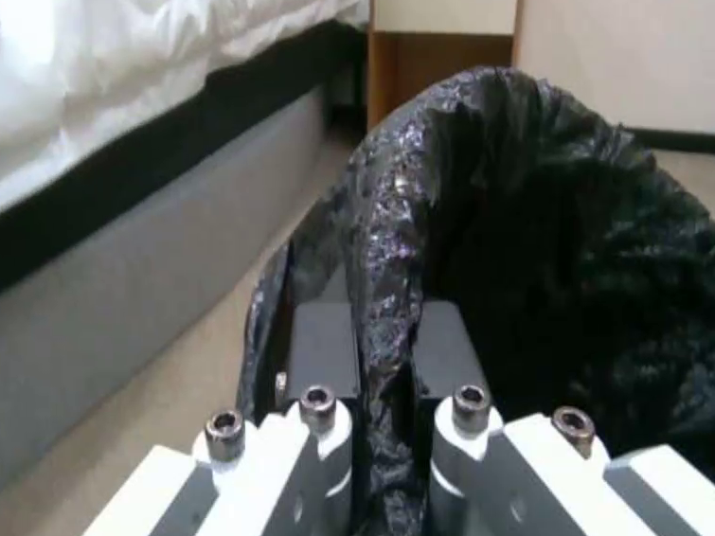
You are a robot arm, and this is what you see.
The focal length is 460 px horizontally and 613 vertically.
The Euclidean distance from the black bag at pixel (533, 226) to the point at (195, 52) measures 0.596 m.
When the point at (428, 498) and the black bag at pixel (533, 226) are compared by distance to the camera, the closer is the point at (428, 498).
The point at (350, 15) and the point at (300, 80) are 0.276 m apart.
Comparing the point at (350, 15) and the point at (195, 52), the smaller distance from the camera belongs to the point at (195, 52).
